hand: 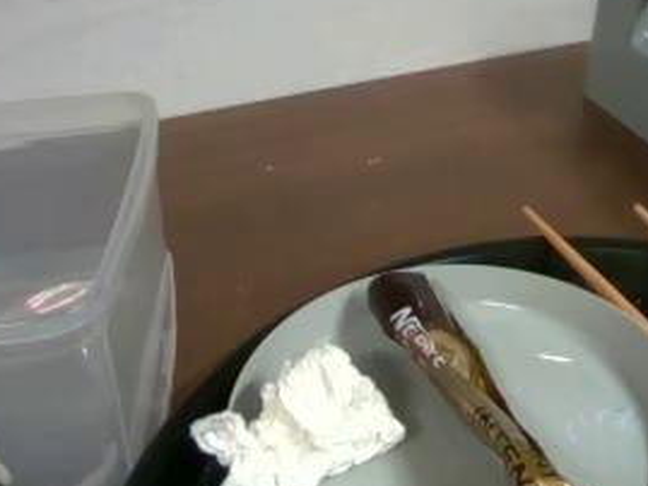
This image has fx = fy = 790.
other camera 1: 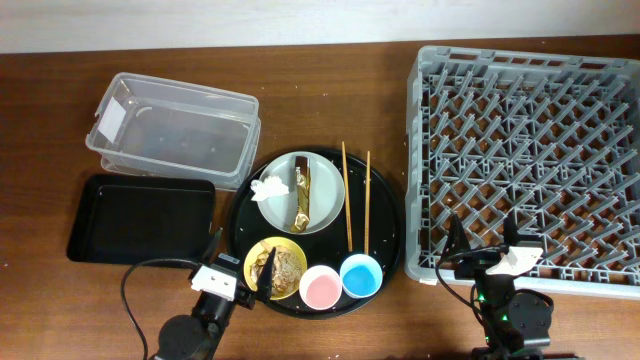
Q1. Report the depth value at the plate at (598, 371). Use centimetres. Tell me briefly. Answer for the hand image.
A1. Somewhere near 33.9 cm.

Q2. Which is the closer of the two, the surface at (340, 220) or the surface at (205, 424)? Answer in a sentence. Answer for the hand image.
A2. The surface at (205, 424) is closer.

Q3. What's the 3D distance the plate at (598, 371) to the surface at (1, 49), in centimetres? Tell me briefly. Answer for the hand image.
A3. Estimated: 46.1 cm.

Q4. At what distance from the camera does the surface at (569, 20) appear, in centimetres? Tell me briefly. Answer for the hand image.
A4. Close to 70.4 cm.

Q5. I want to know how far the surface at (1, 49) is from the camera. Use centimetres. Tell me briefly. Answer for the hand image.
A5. Estimated at 56.8 cm.

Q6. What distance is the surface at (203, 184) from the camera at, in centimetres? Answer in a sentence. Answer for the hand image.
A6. I'd estimate 53.4 cm.

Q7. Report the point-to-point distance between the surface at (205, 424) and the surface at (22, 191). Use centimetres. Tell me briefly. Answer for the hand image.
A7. Around 18.5 cm.

